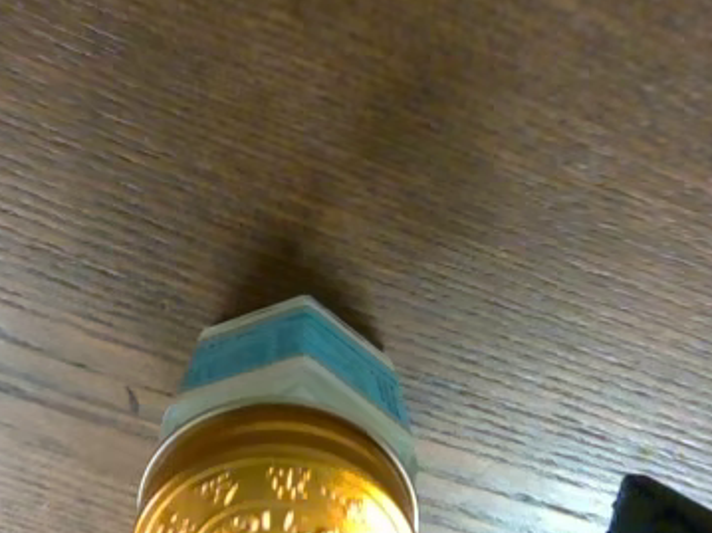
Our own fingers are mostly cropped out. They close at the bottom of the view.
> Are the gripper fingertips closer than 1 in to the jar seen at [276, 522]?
yes
